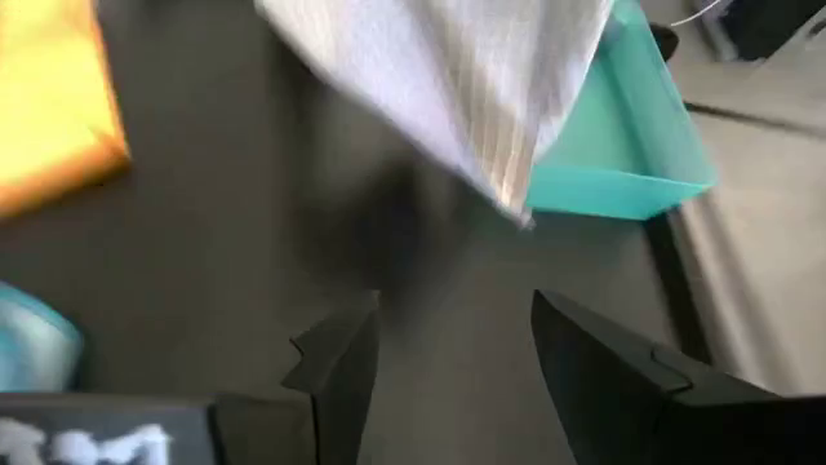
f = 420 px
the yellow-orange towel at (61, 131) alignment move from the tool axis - 24.9 centimeters left, 2.3 centimeters up
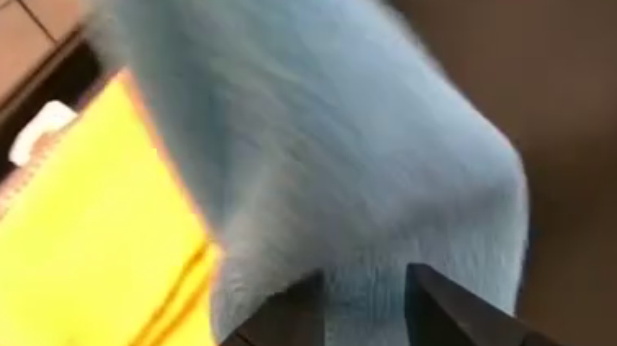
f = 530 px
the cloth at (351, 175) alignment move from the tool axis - 0.3 centimeters left, 2.4 centimeters up
